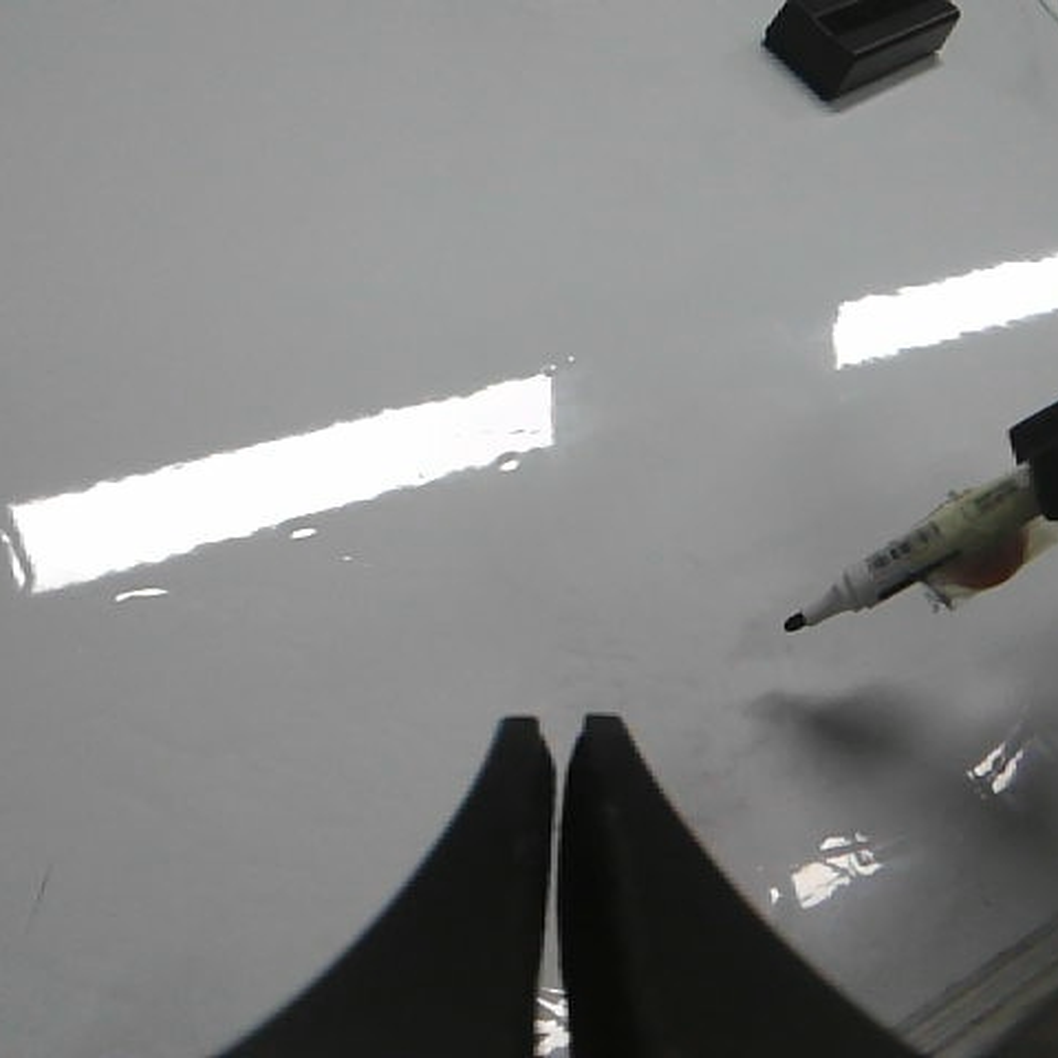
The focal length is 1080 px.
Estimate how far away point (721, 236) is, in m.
0.470
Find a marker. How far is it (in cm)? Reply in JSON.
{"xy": [990, 512], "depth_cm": 31.8}
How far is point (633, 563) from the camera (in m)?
0.370
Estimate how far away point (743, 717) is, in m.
0.354
